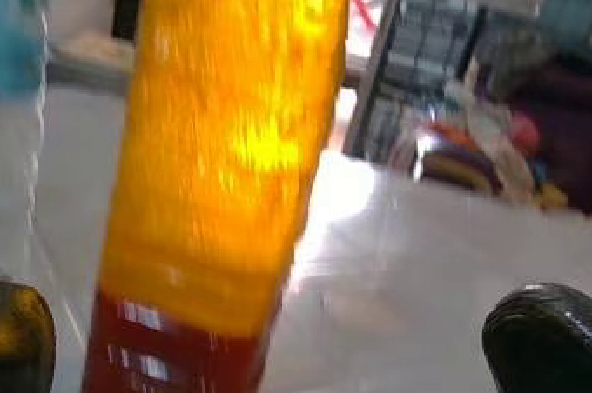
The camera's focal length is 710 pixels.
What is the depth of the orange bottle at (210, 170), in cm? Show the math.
True size ≈ 5.5 cm
Opposite edges: (118, 156), (313, 186)
Size in pixels = √((313 - 118)² + (186 - 156)²) = 197 px
Distance = focal length × true size / size in pixels = 710 × 5.5 / 197 = 19.8 cm
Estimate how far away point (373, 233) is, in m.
0.53
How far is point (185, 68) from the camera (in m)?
0.18
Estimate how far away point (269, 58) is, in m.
0.18
